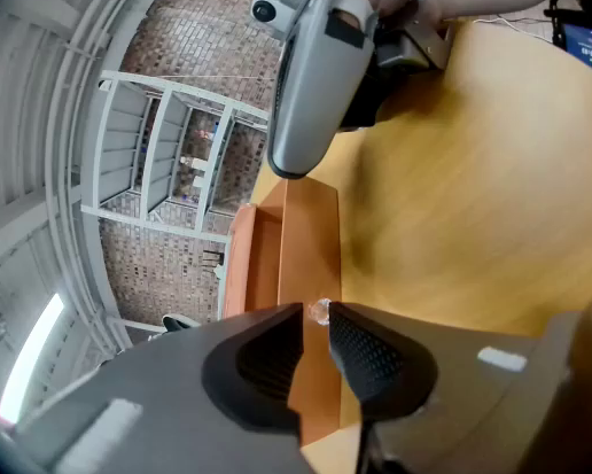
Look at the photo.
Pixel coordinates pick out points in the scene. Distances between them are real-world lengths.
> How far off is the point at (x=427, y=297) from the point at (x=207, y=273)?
249.4 cm
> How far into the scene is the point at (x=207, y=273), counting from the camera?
218.7 cm
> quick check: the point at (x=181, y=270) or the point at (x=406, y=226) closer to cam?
The point at (x=406, y=226)
